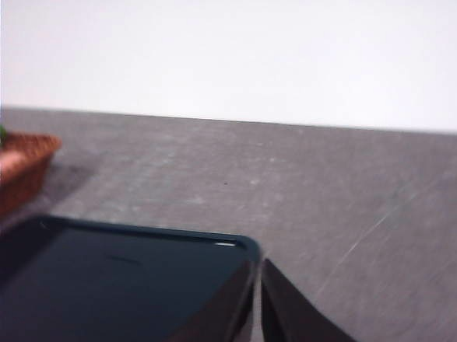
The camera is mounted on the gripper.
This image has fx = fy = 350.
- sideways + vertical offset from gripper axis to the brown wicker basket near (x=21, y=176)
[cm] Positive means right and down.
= -26.2, 6.1
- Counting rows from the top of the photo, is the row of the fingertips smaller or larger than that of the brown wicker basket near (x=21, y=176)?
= larger
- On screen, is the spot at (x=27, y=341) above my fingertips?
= no
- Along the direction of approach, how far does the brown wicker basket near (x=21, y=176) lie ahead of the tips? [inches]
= 10.5
